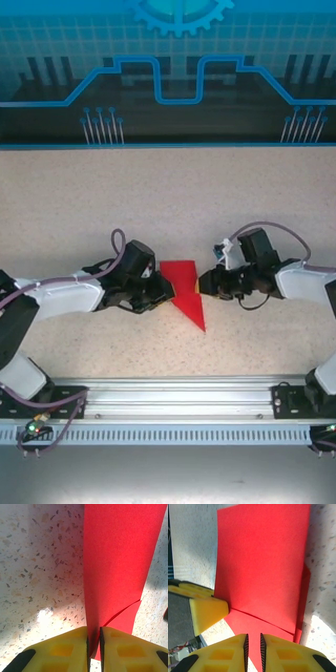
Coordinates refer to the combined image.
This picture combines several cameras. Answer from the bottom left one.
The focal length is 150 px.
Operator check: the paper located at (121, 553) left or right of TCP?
Going by the photo, right.
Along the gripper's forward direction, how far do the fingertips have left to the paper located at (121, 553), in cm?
Close to 5.5 cm.
